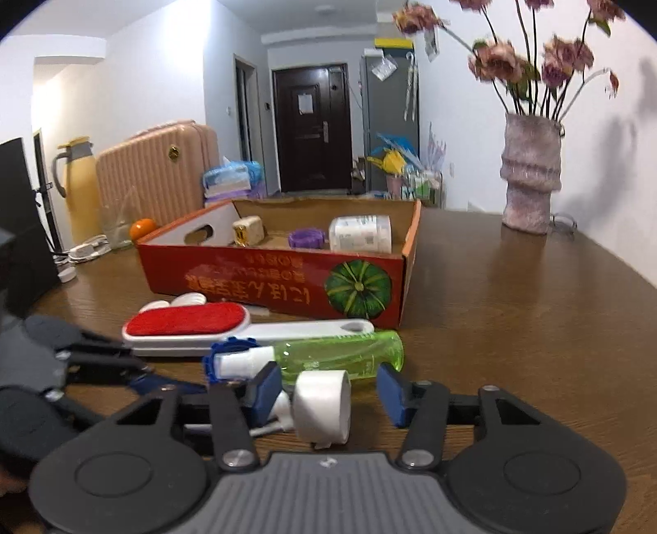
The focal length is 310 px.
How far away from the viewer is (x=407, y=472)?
53 mm

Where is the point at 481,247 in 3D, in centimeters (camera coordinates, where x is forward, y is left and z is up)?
(44.0, -23.9, 7.9)

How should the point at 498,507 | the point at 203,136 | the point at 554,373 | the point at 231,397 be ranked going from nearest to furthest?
the point at 498,507
the point at 231,397
the point at 554,373
the point at 203,136

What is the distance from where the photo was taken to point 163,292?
1.150 feet

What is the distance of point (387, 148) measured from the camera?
2574 millimetres

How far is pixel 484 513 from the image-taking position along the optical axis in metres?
0.037

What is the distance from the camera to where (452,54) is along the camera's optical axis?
128.0cm

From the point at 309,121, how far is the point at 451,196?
11.005ft

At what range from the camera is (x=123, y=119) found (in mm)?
2257

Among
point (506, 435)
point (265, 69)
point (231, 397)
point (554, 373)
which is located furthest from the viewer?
point (265, 69)

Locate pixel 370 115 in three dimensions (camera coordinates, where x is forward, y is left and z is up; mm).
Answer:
(2607, -389, 1780)

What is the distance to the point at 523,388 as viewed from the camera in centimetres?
19.2

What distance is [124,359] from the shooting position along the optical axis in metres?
0.165

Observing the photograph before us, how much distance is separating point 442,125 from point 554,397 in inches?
84.68

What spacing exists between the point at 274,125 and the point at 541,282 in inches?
190.94

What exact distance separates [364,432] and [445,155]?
2067 millimetres

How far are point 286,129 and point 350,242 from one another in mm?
4659

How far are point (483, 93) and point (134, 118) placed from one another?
3.112 metres

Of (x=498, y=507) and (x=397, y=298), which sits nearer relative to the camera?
(x=498, y=507)

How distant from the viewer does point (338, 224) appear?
40.9 centimetres

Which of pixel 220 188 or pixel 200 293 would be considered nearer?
pixel 200 293

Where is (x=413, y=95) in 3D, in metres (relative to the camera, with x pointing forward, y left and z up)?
(2.432, -0.806, 1.954)

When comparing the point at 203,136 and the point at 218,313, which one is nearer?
the point at 218,313
